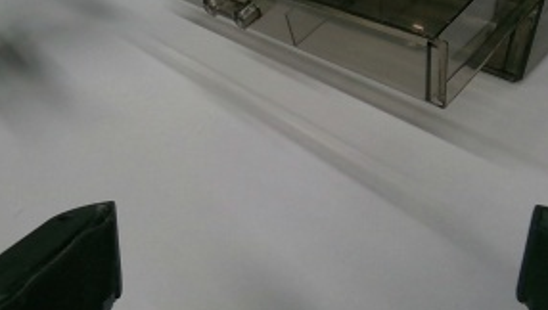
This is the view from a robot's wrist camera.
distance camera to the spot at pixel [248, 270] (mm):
170
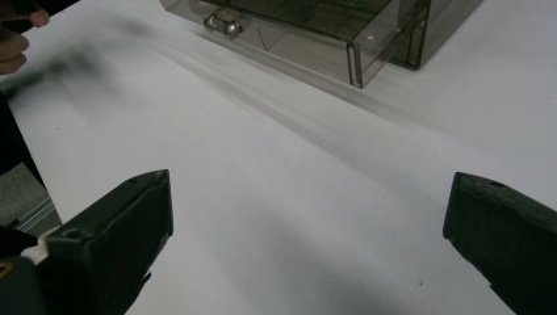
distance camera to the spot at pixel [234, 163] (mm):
195
